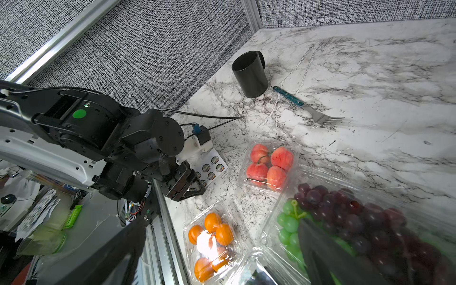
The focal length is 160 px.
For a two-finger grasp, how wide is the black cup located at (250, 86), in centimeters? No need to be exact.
around 8 centimeters
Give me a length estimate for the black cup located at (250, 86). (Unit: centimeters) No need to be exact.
around 13 centimeters
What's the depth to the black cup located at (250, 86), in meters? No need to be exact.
around 0.47 meters
